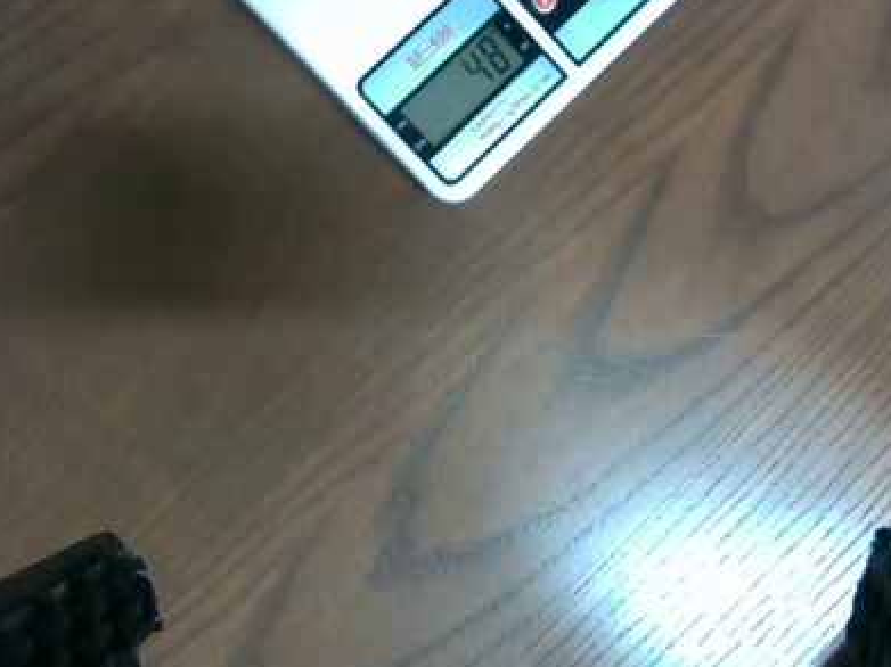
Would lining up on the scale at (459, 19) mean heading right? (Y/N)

N

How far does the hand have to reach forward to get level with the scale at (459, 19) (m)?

Still 0.250 metres.

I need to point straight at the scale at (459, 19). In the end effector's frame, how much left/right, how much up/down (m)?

Move 0.019 metres left and 0.054 metres up.

